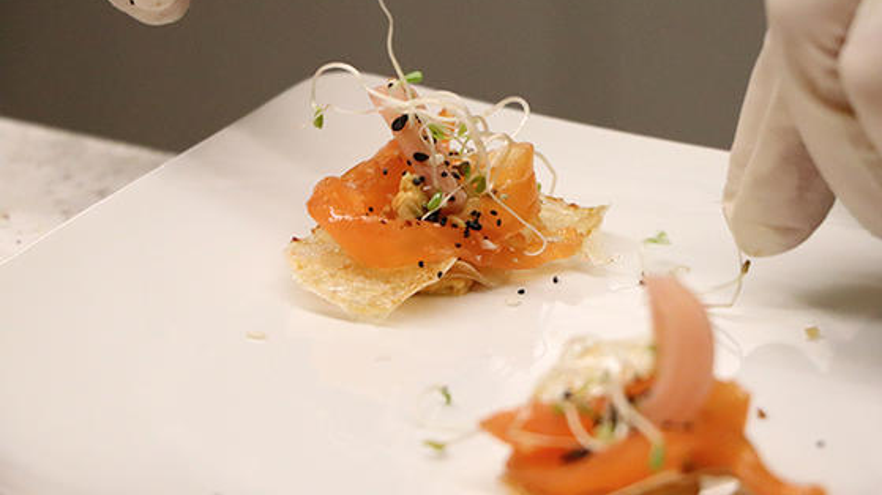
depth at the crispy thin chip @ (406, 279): 0.371 m
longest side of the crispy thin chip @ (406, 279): 0.062 m
